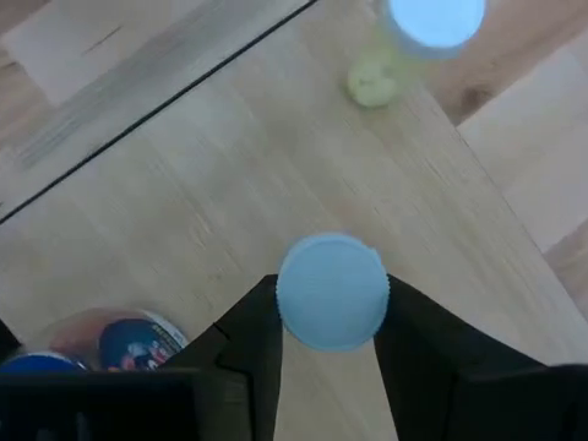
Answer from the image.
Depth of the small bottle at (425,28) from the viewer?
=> 10.3 centimetres
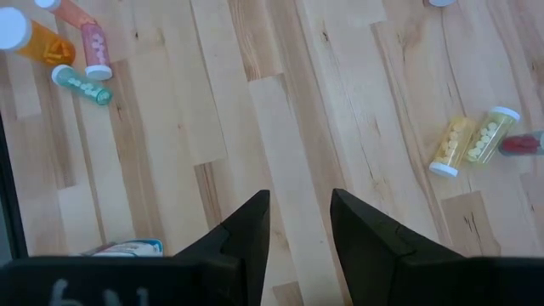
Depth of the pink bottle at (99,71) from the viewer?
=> 32.0 centimetres
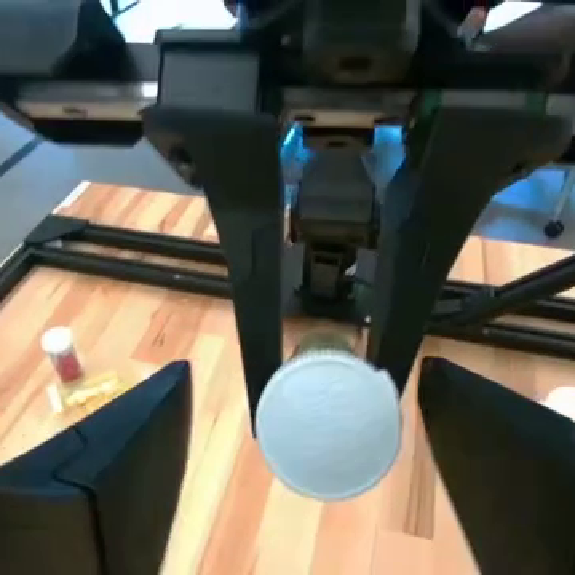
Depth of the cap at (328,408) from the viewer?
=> 9.3 centimetres
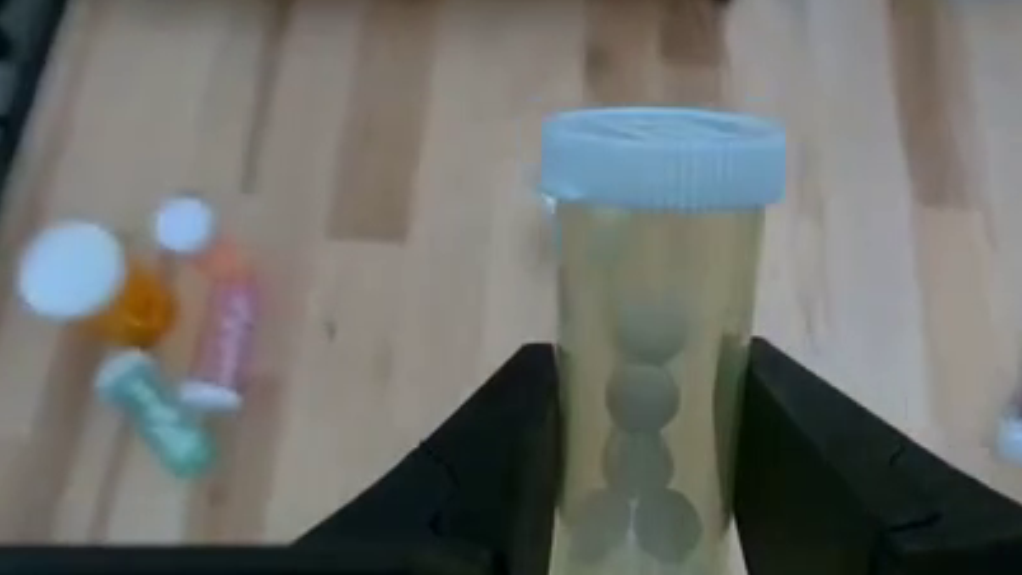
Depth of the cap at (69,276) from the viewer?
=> 36.6 centimetres
